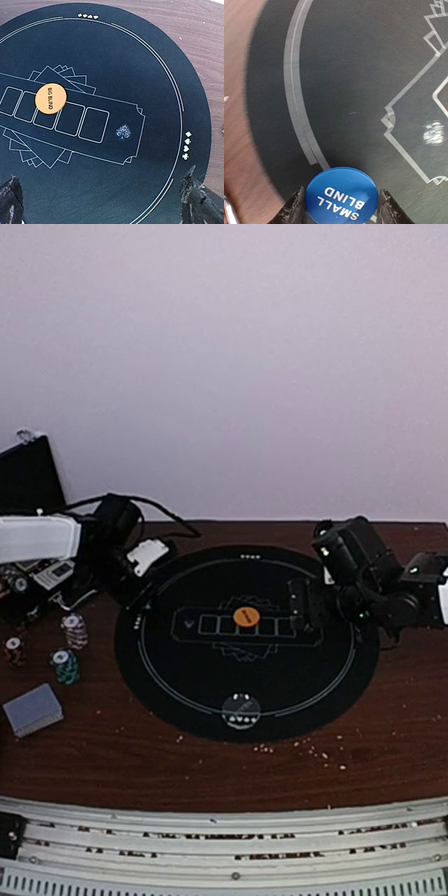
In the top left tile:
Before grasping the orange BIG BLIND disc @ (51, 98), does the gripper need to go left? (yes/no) Yes.
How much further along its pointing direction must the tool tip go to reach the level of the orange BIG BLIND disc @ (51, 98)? Looks like 7.1 in.
